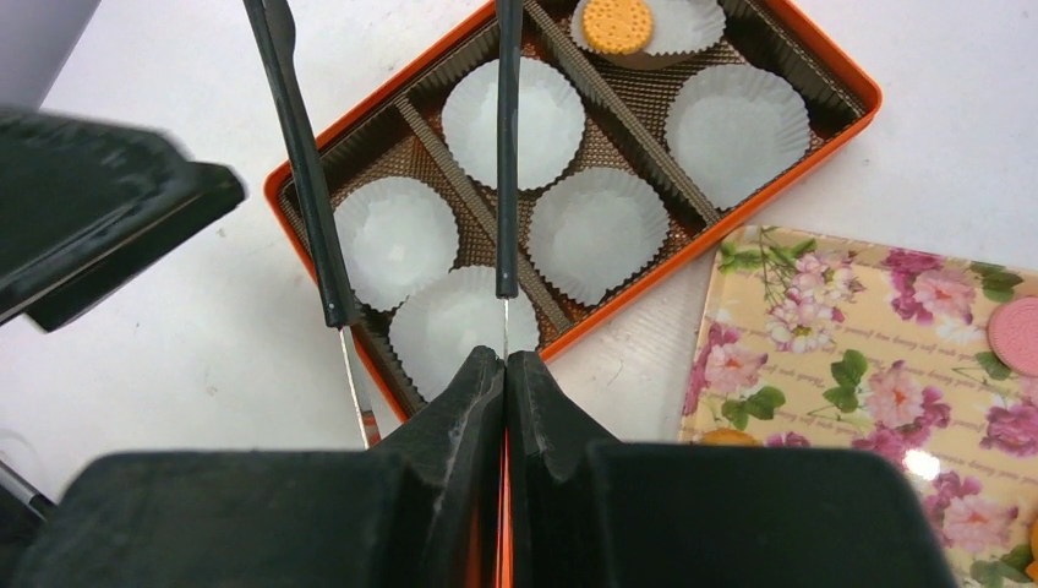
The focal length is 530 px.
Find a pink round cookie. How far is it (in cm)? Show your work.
Pixel: (1014, 319)
Edges: (1012, 301), (1012, 369)
Span in the image = 369 - 301 = 68 px
Actual span ≈ 3.8 cm
Distance = focal length · actual span / span in the image = 530 · 3.8 / 68 = 29.6 cm
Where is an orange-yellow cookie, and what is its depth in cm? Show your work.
Pixel: (607, 30)
Edges: (583, 27), (653, 27)
Span in the image = 653 - 583 = 70 px
Actual span ≈ 4.6 cm
Distance = focal length · actual span / span in the image = 530 · 4.6 / 70 = 34.8 cm
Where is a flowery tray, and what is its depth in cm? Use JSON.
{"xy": [848, 361], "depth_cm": 31.3}
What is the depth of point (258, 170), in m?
0.413
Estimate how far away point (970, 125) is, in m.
0.323
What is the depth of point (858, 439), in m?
0.306
